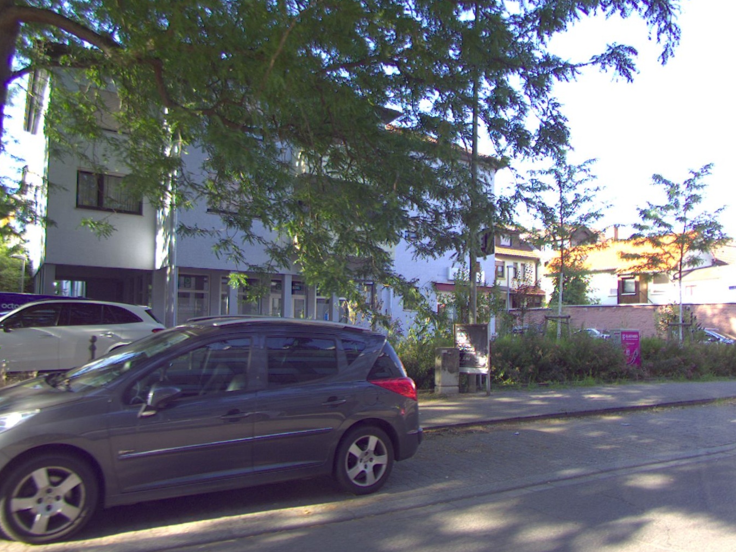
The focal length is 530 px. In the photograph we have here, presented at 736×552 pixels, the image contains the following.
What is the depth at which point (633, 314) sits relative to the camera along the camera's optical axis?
32750mm

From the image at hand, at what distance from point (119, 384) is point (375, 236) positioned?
2342 millimetres

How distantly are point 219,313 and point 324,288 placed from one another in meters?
16.7

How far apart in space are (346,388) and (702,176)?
59.8 feet

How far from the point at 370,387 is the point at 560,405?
541 cm

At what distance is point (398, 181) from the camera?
20.2 ft

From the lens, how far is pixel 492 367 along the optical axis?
11.1 meters

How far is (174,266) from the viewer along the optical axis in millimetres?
17620

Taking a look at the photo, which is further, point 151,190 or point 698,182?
point 698,182

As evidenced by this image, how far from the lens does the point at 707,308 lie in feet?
96.0

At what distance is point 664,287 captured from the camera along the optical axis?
122 feet

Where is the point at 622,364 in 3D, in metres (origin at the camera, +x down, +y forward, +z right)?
(2.06, 13.17, 6.10)

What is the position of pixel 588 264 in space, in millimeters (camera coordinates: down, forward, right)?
(-808, 41589, 16580)

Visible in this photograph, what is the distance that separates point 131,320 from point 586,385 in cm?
955

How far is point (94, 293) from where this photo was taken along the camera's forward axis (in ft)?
82.7

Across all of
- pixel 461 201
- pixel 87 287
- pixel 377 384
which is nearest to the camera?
pixel 377 384

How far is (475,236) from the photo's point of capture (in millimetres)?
6153

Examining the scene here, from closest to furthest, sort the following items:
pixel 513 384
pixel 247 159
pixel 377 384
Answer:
pixel 247 159
pixel 377 384
pixel 513 384

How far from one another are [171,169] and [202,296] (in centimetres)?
1674

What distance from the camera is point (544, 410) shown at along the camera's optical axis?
8773 millimetres

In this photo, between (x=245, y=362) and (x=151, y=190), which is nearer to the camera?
(x=245, y=362)

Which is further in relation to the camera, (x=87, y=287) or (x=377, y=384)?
(x=87, y=287)

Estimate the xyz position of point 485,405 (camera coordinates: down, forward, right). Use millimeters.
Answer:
(2067, 8932, 1934)
